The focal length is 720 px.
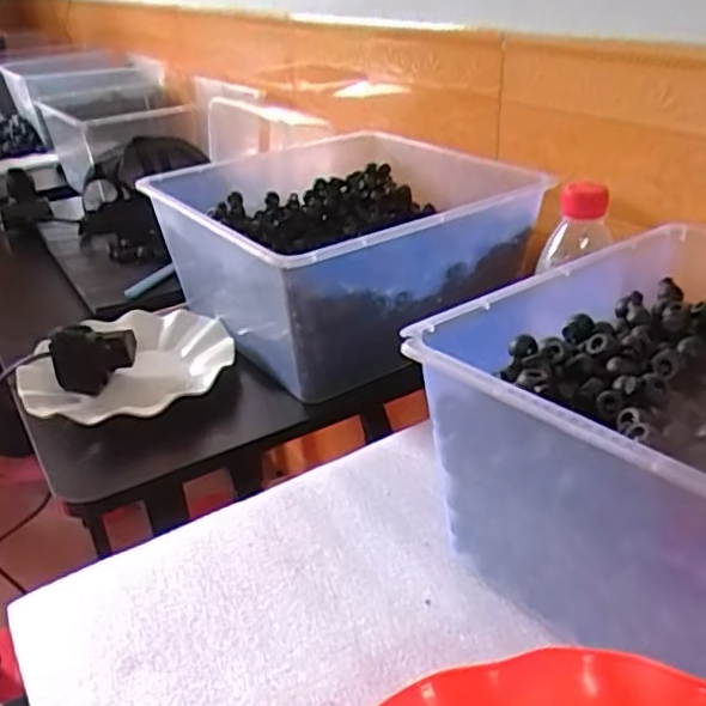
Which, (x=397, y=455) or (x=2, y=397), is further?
(x=2, y=397)

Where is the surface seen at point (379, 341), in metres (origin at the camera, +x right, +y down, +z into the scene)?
(0.023, -0.010, 0.623)

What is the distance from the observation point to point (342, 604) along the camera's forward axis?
409 mm

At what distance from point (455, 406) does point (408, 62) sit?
61.1cm

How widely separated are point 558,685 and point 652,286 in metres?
0.32

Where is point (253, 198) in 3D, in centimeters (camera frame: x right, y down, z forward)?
(-11.6, -18.0, 83.8)

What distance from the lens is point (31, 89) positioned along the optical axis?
123.6 centimetres

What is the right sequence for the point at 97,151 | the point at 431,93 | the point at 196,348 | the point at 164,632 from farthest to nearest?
the point at 97,151
the point at 431,93
the point at 196,348
the point at 164,632

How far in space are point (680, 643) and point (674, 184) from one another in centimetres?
40.6

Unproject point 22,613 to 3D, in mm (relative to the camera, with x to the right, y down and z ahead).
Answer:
(-194, 152, 422)

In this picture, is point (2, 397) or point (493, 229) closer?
point (493, 229)

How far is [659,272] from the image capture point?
0.52 meters

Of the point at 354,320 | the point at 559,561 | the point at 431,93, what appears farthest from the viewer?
the point at 431,93

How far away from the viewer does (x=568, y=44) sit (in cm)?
63.7

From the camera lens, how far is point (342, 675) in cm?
37.0

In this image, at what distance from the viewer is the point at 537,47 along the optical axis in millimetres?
662

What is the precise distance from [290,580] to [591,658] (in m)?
0.19

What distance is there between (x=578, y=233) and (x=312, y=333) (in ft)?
0.71

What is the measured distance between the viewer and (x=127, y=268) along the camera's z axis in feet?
2.75

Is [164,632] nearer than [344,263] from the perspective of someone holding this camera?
Yes

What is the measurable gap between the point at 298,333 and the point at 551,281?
0.21 meters

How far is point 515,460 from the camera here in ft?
1.15

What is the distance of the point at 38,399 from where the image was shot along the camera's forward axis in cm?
58.9
